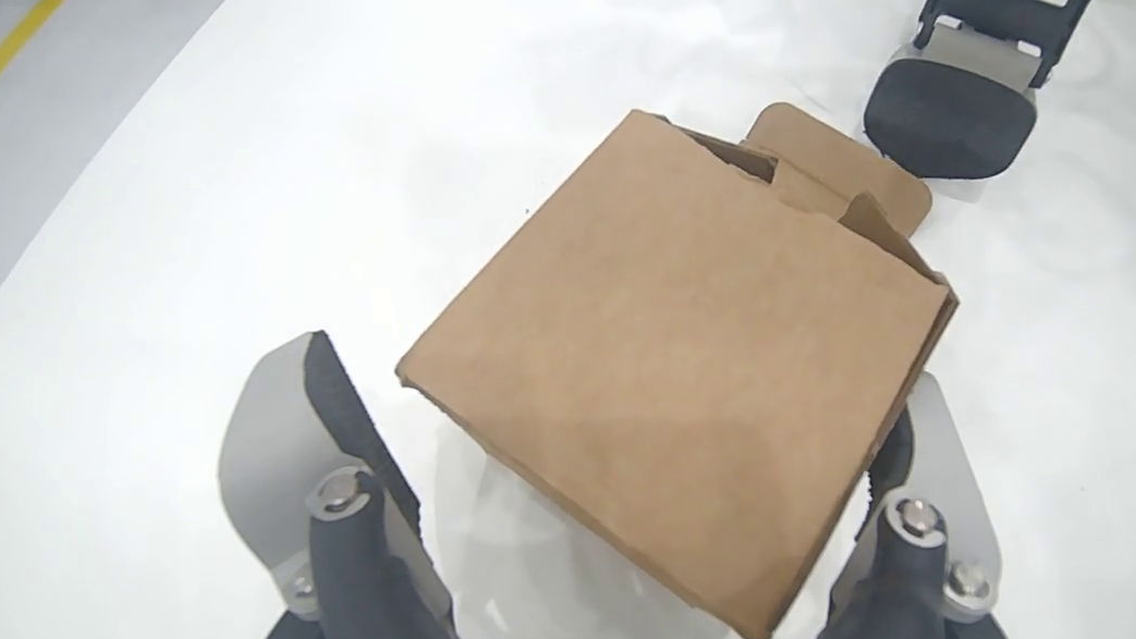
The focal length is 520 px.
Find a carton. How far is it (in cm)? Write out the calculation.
Pixel: (683, 375)
Edge pixels: (525, 224), (861, 475)
Size in pixels = sqrt((861 - 525)**2 + (475 - 224)**2) = 419 px
Actual size ~ 8.2 cm
Depth = focal length * actual size / size in pixels = 520 * 8.2 / 419 = 10.2 cm
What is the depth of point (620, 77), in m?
0.23
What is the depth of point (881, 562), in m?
0.08
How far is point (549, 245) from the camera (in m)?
0.11
